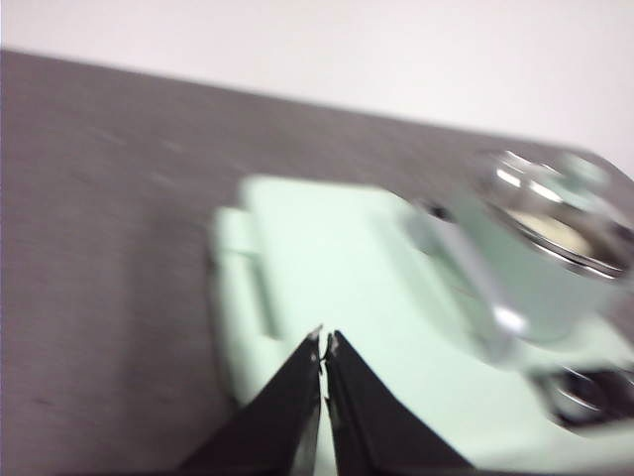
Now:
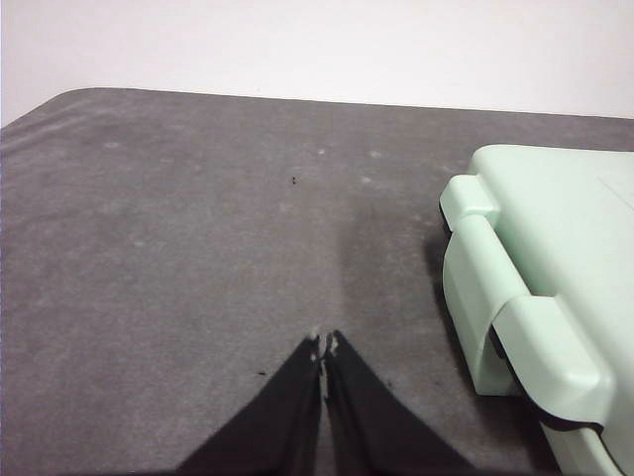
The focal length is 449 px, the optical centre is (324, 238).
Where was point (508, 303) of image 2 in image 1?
[246, 346]
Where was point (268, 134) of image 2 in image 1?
[53, 111]
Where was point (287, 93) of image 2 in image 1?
[79, 55]
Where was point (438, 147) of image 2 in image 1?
[237, 140]
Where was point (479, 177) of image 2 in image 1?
[249, 212]
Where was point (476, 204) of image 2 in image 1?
[240, 245]
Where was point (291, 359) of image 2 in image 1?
on the gripper
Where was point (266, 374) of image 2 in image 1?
[41, 407]
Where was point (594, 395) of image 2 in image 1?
hidden
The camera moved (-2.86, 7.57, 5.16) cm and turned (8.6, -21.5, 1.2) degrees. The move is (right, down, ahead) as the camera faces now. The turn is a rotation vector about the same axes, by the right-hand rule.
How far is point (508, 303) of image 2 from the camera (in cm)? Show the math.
Same point in image 1: (246, 346)
Lens distortion: small
With the camera's turn undone = (246, 346) rotated by (-8.6, 21.5, -1.2) degrees = (420, 422)
Shift in y = 422 - 303 = 119 px
Pixels from centre = 422 - 238 = 184 px
Depth = (focal length × move down - pixels from centre × move ahead) / shift = (449 × 7.57 - 184 × 5.16) / 119 = (3398.93 - 949.44) / 119 = 2449.49 / 119 = 20.6 cm
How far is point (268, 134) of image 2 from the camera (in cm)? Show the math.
Same point in image 1: (53, 111)
Lens distortion: small
With the camera's turn undone = (53, 111) rotated by (-8.6, 21.5, -1.2) degrees = (251, 197)
Shift in y = 197 - 134 = 63 px
Pixels from centre = 197 - 238 = -41 px
Depth = (focal length × move down - pixels from centre × move ahead) / shift = (449 × 7.57 - (-41) × 5.16) / 63 = (3398.93 - (-211.56)) / 63 = 3610.49 / 63 = 57.3 cm
